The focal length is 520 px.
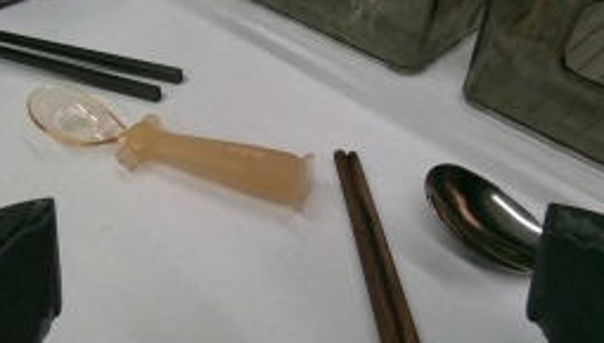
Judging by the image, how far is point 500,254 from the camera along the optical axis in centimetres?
17.0

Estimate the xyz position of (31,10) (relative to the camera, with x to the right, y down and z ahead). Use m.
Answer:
(-0.170, -0.101, 0.307)

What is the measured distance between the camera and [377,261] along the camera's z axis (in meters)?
0.174

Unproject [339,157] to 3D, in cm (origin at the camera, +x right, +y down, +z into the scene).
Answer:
(1.4, -0.6, 20.8)

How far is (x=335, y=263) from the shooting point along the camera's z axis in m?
0.175

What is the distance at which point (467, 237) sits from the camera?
0.171 m

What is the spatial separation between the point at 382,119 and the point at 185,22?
134 mm

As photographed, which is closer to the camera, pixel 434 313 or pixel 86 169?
pixel 434 313

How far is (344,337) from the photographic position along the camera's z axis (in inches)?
6.16

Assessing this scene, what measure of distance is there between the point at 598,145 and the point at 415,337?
108mm

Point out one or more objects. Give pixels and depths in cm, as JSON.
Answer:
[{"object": "brown chopsticks", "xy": [392, 311], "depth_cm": 16.2}, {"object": "steel spoon", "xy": [482, 216], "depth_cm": 17.3}, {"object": "amber spoon", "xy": [190, 150], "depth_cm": 20.2}]

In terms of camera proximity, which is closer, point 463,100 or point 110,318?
point 110,318

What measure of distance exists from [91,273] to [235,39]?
0.508 ft

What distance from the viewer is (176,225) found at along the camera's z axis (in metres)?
0.186

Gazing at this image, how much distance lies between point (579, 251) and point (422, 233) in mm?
106

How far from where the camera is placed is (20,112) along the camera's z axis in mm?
235

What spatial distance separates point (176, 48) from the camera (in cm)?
27.2
